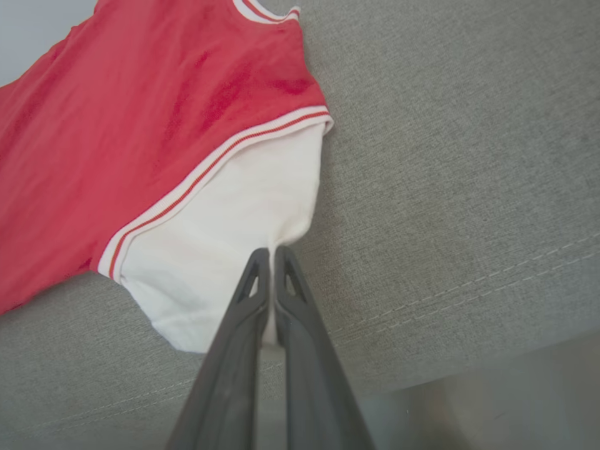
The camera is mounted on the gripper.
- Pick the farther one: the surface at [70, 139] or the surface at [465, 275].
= surface at [70, 139]
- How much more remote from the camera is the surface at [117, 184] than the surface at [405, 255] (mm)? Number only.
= 52
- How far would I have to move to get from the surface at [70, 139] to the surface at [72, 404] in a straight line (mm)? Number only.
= 187
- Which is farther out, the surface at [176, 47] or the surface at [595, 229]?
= surface at [176, 47]
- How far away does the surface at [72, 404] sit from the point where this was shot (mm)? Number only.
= 174
